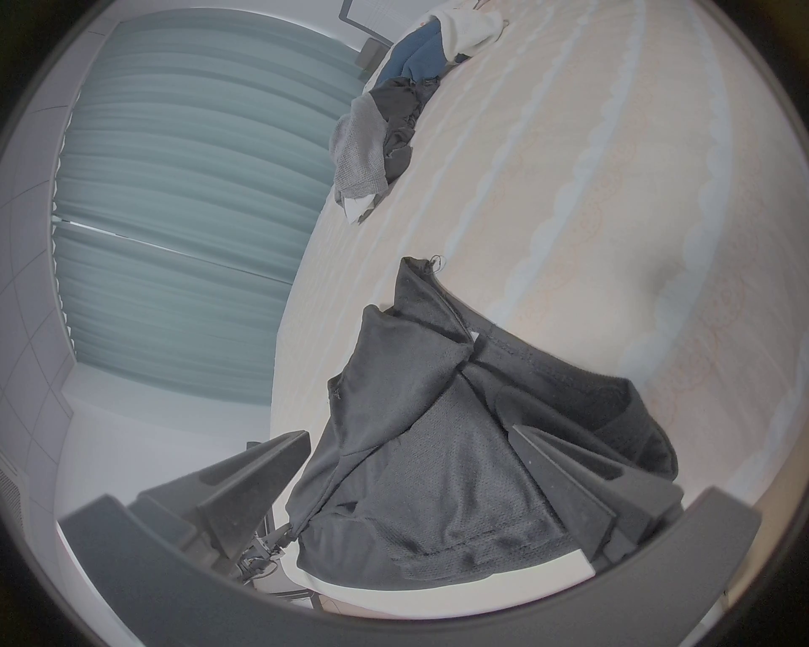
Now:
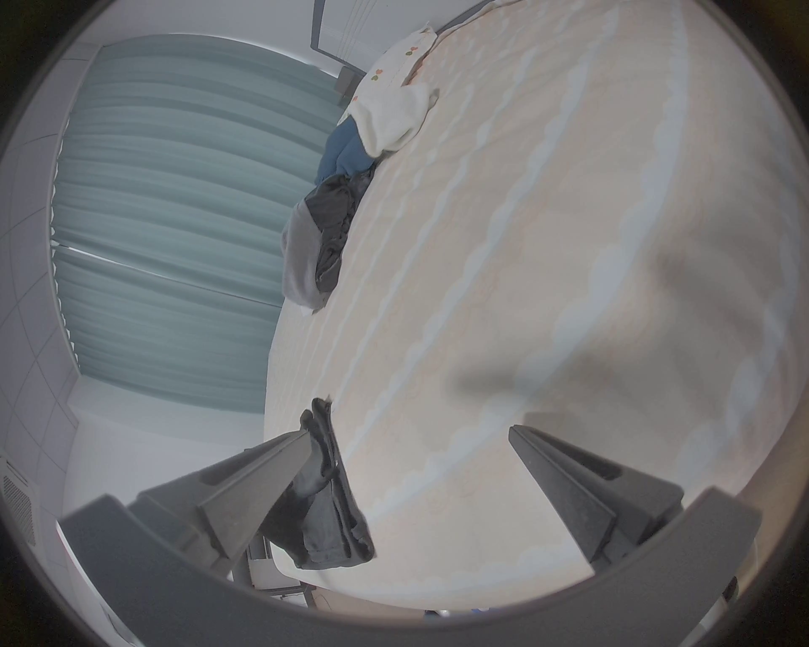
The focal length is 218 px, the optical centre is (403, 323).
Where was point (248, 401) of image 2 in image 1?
[250, 391]
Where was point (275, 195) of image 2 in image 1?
[290, 163]
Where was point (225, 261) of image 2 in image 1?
[233, 232]
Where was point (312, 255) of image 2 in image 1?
[377, 136]
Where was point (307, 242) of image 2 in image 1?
[372, 124]
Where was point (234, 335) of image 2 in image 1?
[239, 316]
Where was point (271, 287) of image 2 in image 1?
[280, 262]
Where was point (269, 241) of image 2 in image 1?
[281, 212]
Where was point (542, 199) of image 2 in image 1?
out of view
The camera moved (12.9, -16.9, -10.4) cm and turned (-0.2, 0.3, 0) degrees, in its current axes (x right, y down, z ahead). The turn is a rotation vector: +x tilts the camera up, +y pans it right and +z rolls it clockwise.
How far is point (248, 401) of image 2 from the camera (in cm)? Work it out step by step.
Match in image 1: (250, 391)
Lens distortion: too large to triangulate
Estimated depth: about 215.6 cm
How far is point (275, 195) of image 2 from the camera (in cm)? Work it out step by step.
Match in image 1: (290, 163)
Lens distortion: too large to triangulate
Estimated depth: about 119.6 cm
